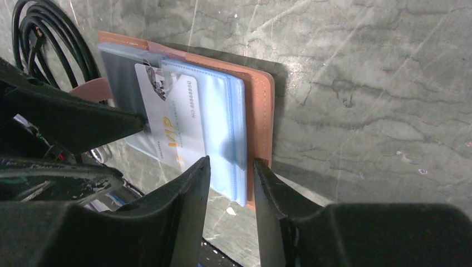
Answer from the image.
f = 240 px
forward TCP travel left to the brown card holder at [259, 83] ... 1.4 cm
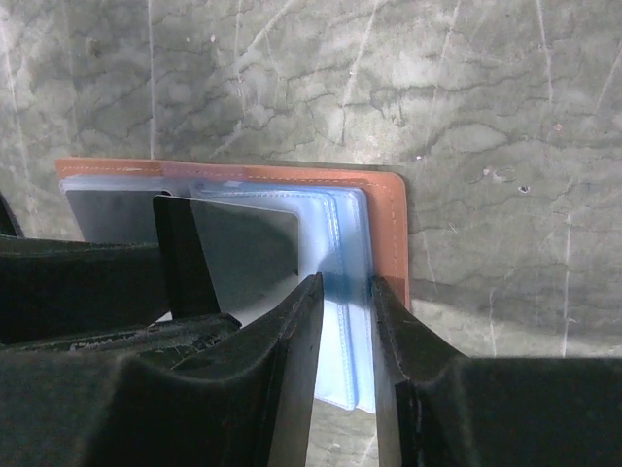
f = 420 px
forward TCP travel left to the wallet ... 1.4 cm
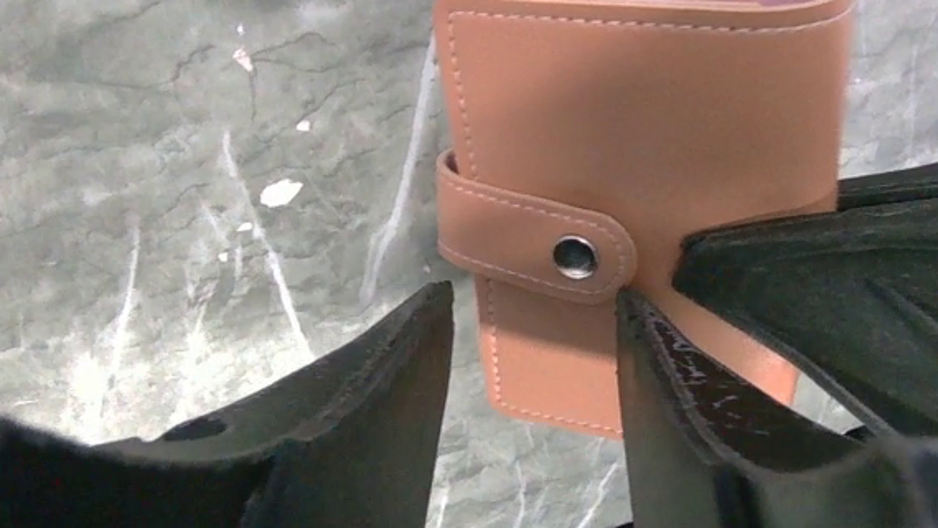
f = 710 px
forward TCP travel left to the wallet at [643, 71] ... 1.6 cm
